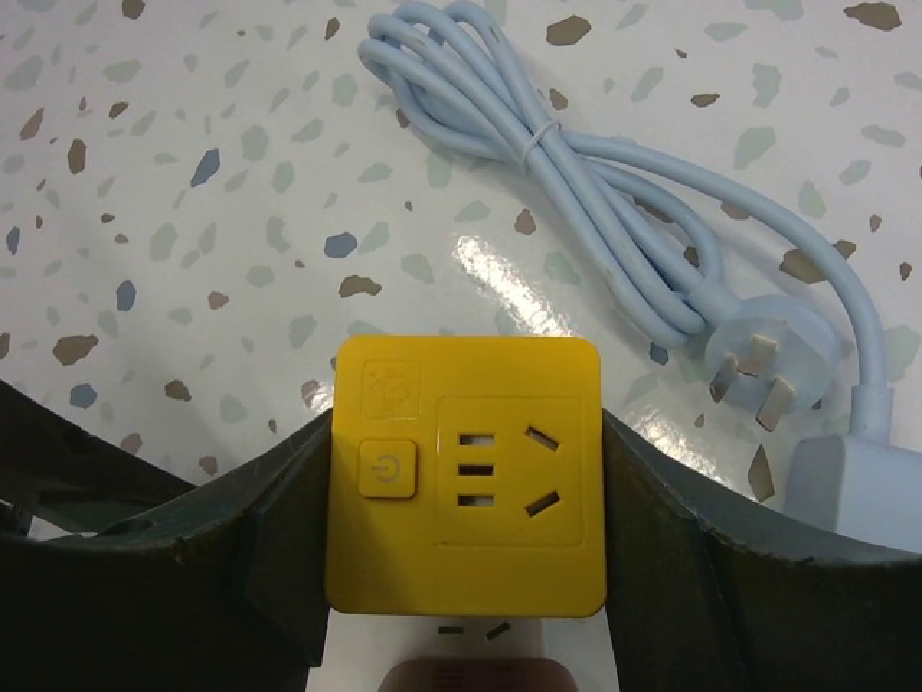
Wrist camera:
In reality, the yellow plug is six centimetres wide.
